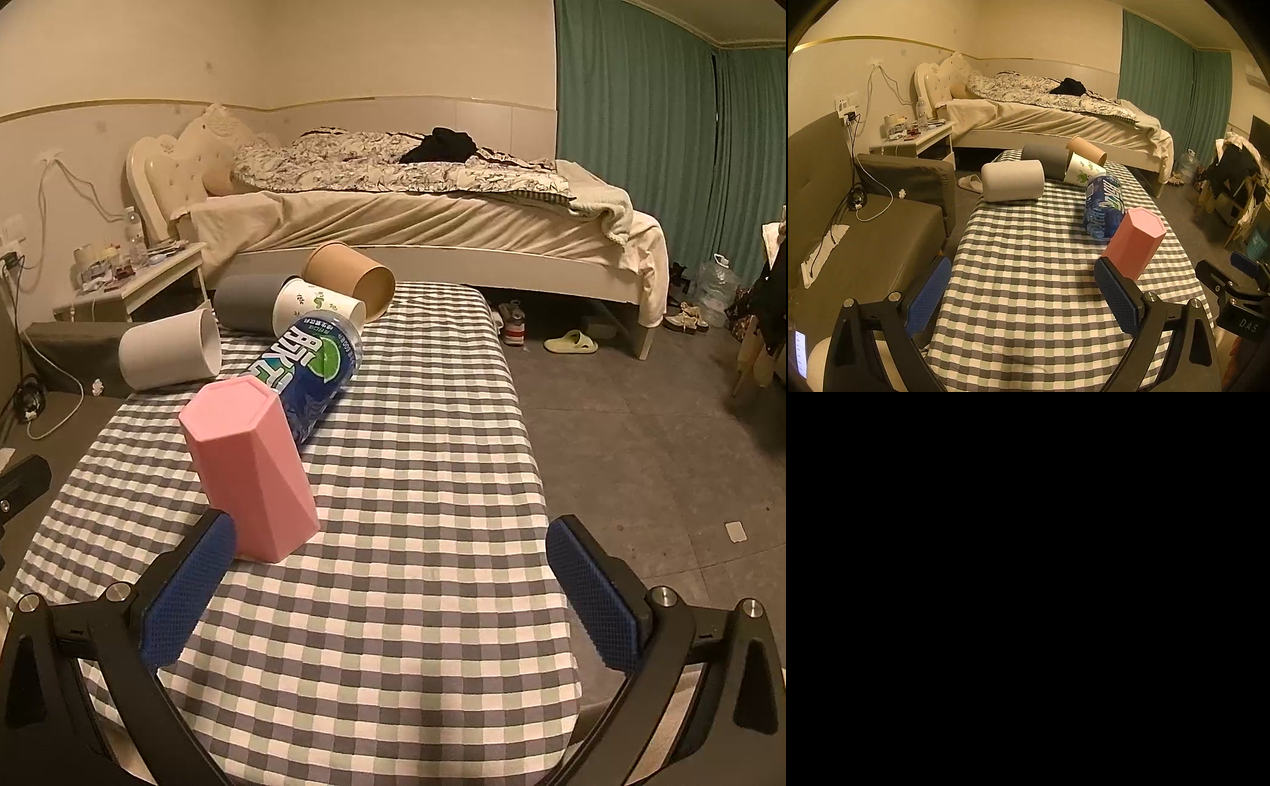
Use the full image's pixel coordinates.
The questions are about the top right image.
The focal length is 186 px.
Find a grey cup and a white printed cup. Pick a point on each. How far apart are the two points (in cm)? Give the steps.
Grey cup: at (1044, 157), depth ≈ 38.3 cm
White printed cup: at (1082, 173), depth ≈ 35.9 cm
Gap across the image ≈ 8.4 cm
Depth gap = 38.3 − 35.9 = 2.4 cm
Total distance = √(gap across the image² + depth gap²) = √(8.4² + 2.4²) = 8.7 cm
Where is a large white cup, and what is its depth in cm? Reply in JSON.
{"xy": [1013, 185], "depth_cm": 30.0}
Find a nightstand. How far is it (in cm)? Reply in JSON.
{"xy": [914, 142], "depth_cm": 76.2}
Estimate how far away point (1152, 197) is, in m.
1.392
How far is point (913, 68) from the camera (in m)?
0.929
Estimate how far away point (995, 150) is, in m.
1.577
